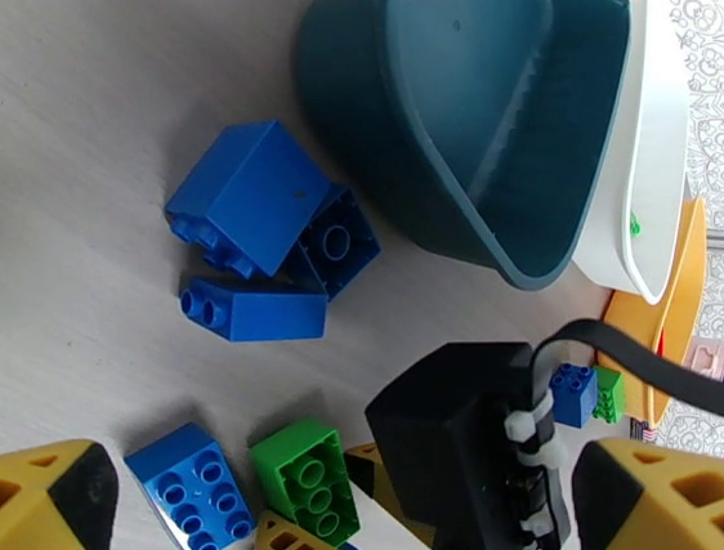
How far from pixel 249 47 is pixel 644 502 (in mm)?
188

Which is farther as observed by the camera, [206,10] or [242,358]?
[242,358]

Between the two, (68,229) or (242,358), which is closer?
(68,229)

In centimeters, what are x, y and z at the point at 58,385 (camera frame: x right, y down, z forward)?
(-9.7, 3.8, 15.2)

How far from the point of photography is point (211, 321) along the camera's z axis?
164mm

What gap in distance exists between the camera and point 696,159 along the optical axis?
74.8 cm

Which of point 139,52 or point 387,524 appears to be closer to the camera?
point 139,52

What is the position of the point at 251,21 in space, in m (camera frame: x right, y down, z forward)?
(-0.040, -0.094, 0.185)

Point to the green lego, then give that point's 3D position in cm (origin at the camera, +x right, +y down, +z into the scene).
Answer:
(308, 478), at (-2.1, 8.4, 21.2)

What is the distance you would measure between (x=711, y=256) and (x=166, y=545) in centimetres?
110.2

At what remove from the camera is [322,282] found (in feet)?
0.664

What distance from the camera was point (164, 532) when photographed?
18.6 cm

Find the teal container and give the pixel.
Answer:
(464,66)

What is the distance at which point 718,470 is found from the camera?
7.2 cm

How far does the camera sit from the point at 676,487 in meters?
0.073

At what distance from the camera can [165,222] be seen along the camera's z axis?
0.570 feet

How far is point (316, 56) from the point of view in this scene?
0.597 feet

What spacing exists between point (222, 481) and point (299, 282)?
0.080 meters

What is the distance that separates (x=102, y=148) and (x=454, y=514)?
15.2cm
